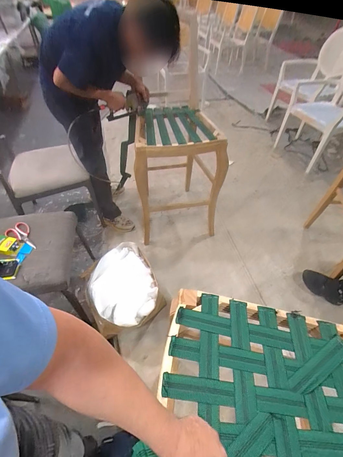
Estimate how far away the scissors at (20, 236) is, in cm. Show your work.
Opposite edges: (4, 232), (36, 247)
Real span parallel to the image plane ≈ 16.4 cm
Span in the image = √((36 − 4)² + (247 − 232)²) = 35 px
Focal length ≈ 240 px
Depth = focal length × real span ÷ span in the image = 240 × 16.4 ÷ 35 = 112.5 cm
